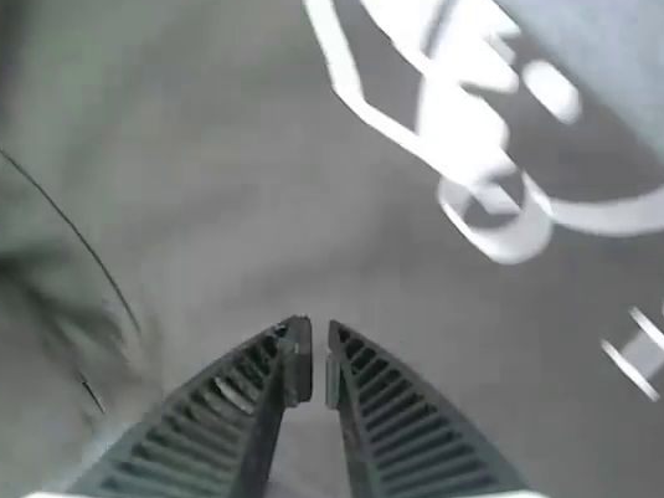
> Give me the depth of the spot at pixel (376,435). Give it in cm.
about 9.3 centimetres
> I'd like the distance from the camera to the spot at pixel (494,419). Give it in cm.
about 18.7 centimetres
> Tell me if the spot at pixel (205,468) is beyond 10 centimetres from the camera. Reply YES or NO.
NO
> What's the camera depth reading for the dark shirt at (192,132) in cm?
about 16.6 centimetres
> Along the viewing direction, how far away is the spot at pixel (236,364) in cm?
about 11.3 centimetres
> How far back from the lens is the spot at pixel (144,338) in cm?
about 18.0 centimetres
